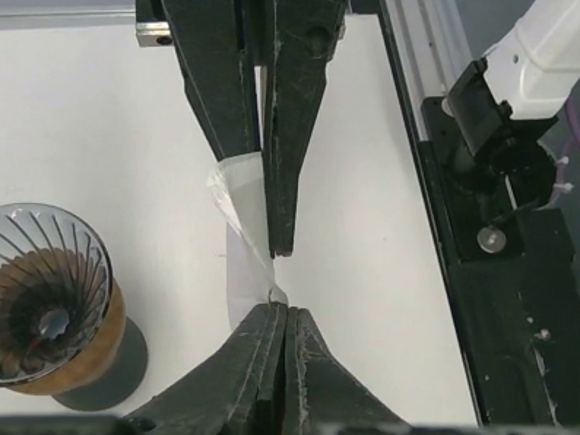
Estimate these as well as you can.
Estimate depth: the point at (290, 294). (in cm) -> 54.3 centimeters
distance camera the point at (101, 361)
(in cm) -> 36.5 centimeters
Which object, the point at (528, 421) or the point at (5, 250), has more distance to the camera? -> The point at (528, 421)
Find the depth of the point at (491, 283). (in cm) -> 55.8 centimeters
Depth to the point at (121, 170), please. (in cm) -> 59.0 centimeters
